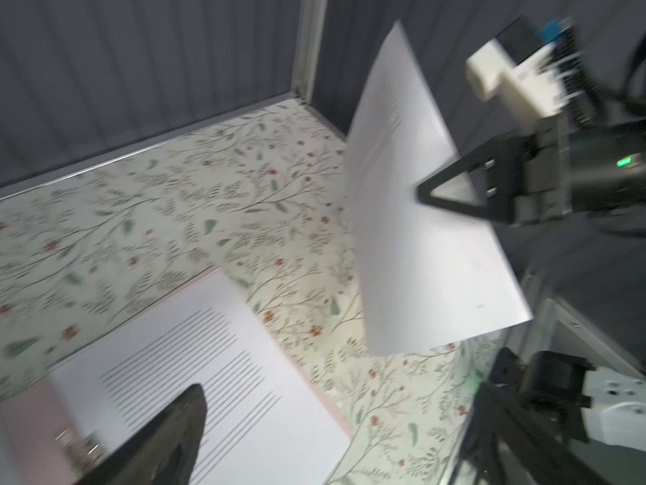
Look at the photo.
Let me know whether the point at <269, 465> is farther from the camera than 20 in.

no

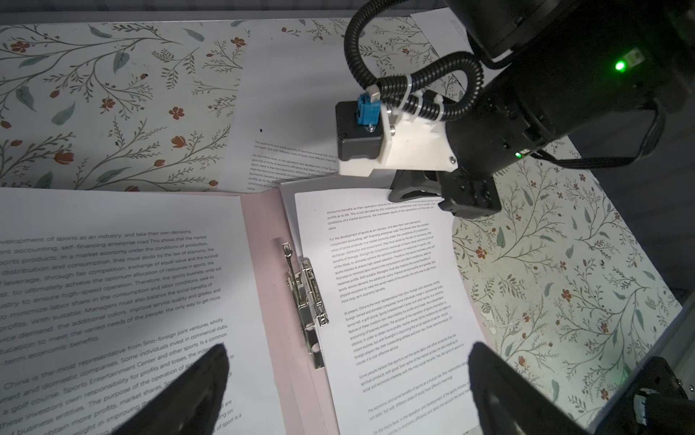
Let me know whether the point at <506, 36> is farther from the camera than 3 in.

yes

